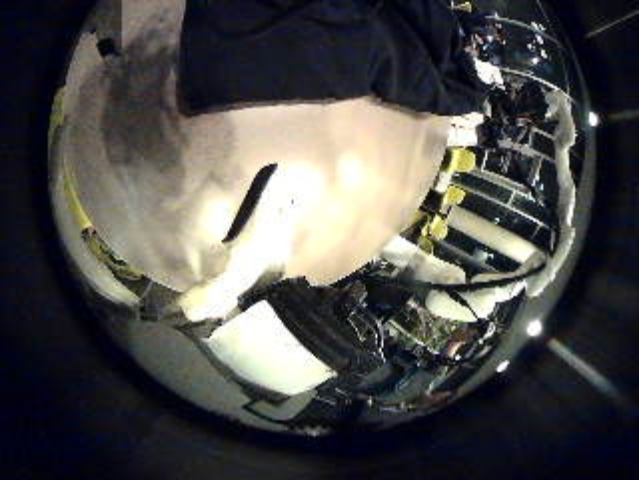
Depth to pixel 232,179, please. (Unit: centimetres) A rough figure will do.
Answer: Depth: 11 cm.
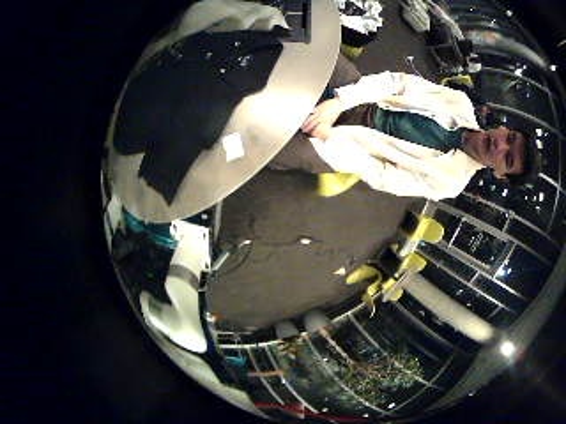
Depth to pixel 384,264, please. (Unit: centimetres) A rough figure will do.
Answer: Depth: 257 cm.
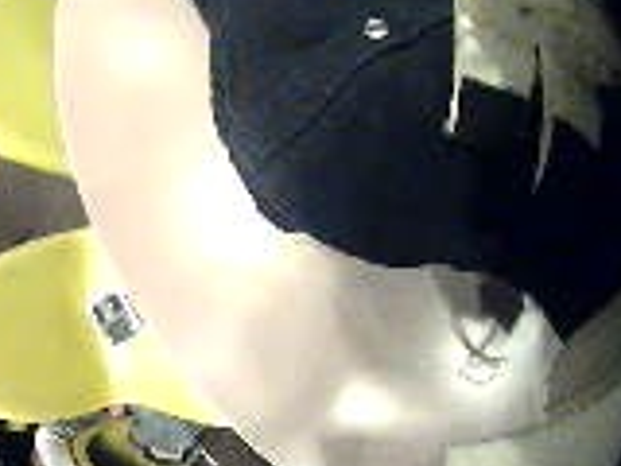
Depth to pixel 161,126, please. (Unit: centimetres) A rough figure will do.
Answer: Depth: 19 cm.
